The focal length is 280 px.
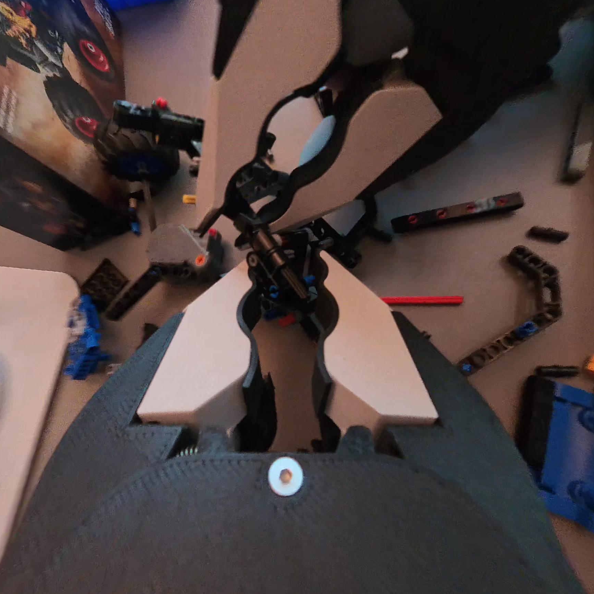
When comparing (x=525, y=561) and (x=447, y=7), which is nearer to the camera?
(x=525, y=561)

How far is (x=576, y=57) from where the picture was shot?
0.585 feet

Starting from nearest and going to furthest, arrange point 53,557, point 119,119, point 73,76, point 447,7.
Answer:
point 53,557, point 447,7, point 119,119, point 73,76

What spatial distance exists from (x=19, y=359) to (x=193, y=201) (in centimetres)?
20.3

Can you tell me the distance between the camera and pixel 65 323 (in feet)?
0.695

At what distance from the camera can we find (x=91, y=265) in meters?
0.224

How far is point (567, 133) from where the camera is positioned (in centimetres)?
17.0

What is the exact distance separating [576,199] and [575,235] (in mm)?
23

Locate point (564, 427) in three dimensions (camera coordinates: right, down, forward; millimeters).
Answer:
(123, 60, 135)

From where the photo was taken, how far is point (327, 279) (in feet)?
0.364

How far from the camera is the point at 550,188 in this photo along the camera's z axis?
16.5 centimetres

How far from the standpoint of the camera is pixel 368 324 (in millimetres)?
89

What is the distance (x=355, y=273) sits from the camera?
0.584 ft

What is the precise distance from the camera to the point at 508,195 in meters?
0.160

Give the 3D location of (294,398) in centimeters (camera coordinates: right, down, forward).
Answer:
(-0.2, 6.0, 16.9)

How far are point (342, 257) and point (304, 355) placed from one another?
0.211ft

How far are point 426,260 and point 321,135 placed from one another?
9.5cm

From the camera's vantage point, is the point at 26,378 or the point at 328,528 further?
the point at 26,378

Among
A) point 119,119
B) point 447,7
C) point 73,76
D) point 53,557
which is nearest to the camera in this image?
point 53,557

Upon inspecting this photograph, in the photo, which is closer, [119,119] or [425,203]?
[119,119]

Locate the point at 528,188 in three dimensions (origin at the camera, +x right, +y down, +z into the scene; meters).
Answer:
(0.138, -0.066, 0.167)

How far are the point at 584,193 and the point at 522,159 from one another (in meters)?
0.038
